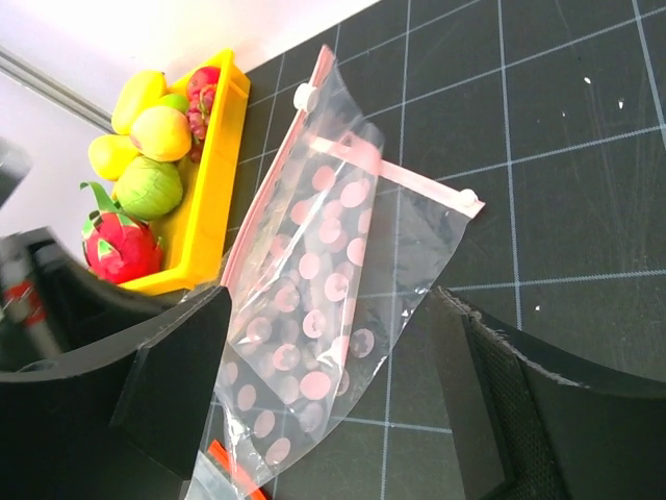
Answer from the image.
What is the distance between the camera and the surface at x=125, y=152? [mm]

612 millimeters.

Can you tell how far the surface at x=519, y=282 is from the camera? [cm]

30.6 centimeters.

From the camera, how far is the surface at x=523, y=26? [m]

0.388 meters.

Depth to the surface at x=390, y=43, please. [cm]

49.2 centimeters.

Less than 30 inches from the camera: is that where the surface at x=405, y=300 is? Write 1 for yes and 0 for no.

1

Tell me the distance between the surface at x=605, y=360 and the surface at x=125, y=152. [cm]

64.2 centimeters.

